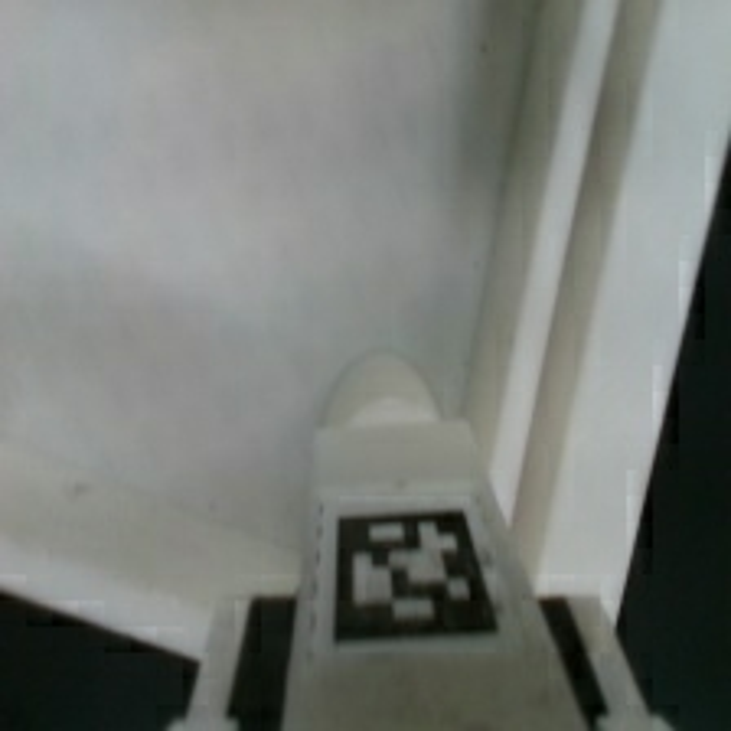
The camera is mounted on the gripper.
[INFO] depth of the spot at pixel [696, 79]: 10.4 centimeters
[INFO] depth of the spot at pixel [31, 696]: 14.0 centimeters
[INFO] depth of the spot at pixel [337, 164]: 12.9 centimeters
[INFO] depth of the spot at pixel [272, 164]: 12.8 centimeters
[INFO] depth of the spot at pixel [76, 465]: 13.3 centimeters
